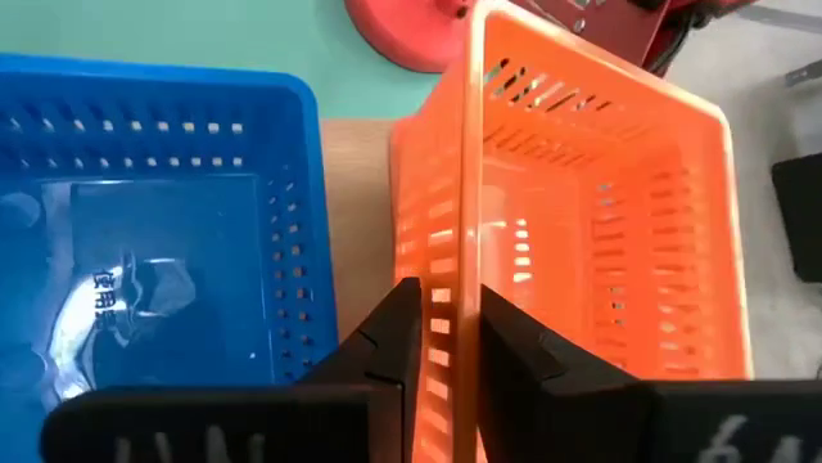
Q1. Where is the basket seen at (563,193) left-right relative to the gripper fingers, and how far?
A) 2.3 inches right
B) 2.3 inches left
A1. A

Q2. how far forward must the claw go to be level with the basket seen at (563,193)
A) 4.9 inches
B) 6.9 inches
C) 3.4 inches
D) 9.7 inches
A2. C

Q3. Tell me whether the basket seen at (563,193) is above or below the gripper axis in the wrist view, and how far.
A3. 0.2 inches up.

